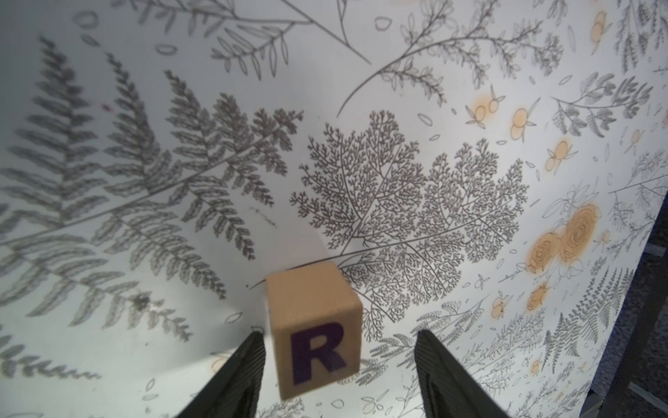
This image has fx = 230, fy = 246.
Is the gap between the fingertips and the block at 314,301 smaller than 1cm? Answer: No.
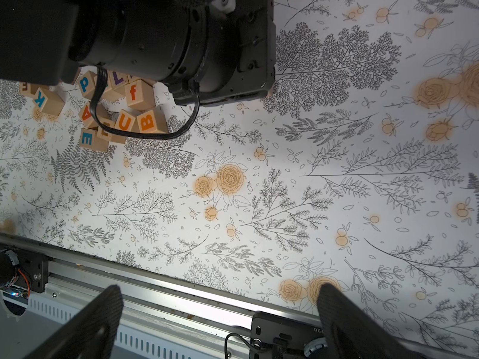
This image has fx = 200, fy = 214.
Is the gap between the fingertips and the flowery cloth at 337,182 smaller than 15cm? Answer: No.
